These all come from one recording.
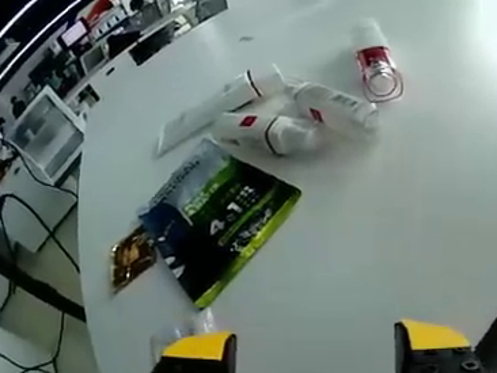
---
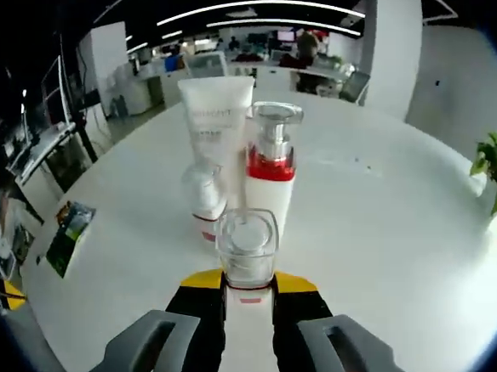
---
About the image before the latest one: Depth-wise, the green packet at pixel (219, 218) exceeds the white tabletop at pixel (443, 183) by 7.5 cm.
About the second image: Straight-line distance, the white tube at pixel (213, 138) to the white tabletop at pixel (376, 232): 26.1 cm.
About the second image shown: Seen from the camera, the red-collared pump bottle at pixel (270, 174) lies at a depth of 12.8 cm.
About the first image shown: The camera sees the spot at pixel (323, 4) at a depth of 54.8 cm.
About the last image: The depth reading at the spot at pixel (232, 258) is 7.8 cm.
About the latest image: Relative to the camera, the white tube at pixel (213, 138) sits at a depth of 13.4 cm.
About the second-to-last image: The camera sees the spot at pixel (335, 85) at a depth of 29.3 cm.
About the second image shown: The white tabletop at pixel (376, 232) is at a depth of 22.1 cm.
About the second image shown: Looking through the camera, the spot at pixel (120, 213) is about 25.4 cm away.
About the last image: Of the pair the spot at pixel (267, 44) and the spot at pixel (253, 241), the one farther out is the spot at pixel (267, 44).
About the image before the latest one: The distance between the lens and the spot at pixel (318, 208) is 20.1 cm.
